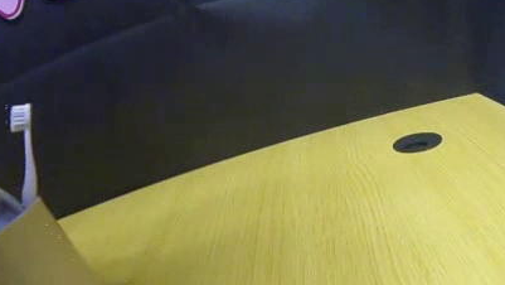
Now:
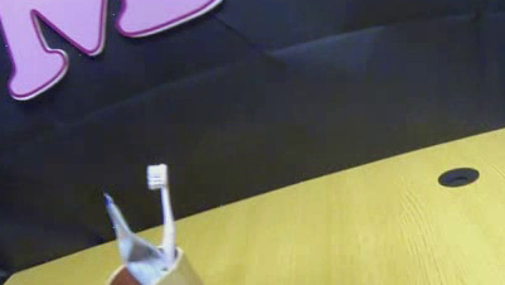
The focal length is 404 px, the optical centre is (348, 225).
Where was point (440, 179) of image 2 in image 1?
[395, 145]
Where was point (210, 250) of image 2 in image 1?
[132, 228]
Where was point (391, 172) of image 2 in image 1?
[338, 138]
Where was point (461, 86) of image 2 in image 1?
[421, 45]
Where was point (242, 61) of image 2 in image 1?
[171, 17]
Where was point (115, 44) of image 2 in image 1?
[34, 6]
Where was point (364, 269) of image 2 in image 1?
[298, 250]
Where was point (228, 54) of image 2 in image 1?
[156, 10]
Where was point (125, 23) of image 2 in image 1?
out of view
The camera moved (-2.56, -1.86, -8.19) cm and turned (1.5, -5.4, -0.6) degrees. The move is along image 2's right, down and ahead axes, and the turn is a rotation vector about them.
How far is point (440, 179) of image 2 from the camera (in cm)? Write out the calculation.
In image 1: (395, 145)
Lens distortion: too large to triangulate
Depth by eye ≈ 51.0 cm
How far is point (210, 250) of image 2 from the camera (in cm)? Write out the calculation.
In image 1: (132, 228)
Lens distortion: too large to triangulate
Depth by eye ≈ 52.5 cm
